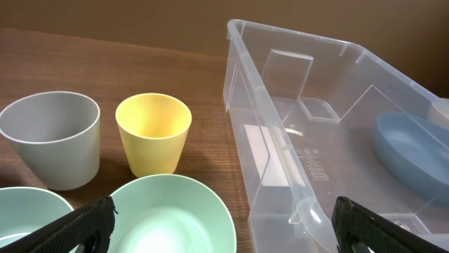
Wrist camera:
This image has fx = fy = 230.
Input: Using clock directions with 12 straight ahead, is the blue bowl located at (412, 154) nearer 9 o'clock or 3 o'clock for someone in front of the camera facing it?
A: 9 o'clock
B: 3 o'clock
Output: A
Input: If the photo were mistakenly rotated 180 degrees and then flipped left-to-right, which side of centre would the blue bowl located at (412, 154) be on, right or left?
A: right
B: left
Output: A
